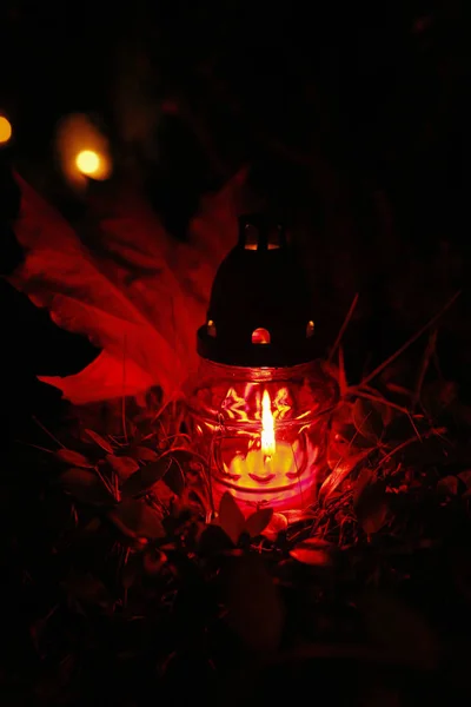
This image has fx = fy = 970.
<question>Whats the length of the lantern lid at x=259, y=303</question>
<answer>Roughly 7.5 cm.</answer>
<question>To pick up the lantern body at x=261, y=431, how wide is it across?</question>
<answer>About 7.9 cm, judging by the image.</answer>
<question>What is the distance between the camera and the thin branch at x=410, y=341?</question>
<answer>About 53.2 cm from the camera.</answer>
